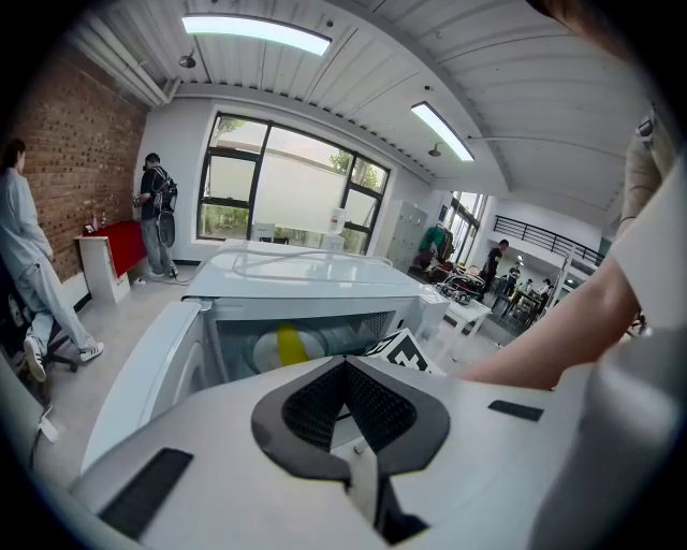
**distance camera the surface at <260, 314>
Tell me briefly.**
The scene depth at the surface at <260, 314> is 17 cm.

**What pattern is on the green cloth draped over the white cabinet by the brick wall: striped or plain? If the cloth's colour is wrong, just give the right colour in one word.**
Red

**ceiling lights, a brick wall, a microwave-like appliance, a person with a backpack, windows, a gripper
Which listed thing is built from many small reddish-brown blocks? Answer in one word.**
Wall

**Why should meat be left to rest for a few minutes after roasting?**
Resting lets the juices settle back through the meat, so less runs out when it's carved.

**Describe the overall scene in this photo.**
A fisheye view shows a bright, high-ceilinged workspace with large windows, a brick wall and long ceiling lights. A dark gripper is in front of an open white appliance with something yellow inside, and someone's arm reaches in from the right. Several people stand or sit around the room, including one wearing a backpack.

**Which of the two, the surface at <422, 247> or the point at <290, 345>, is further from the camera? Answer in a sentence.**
Of the surface at <422, 247> and the point at <290, 345>, the camera is farther from the surface at <422, 247>.

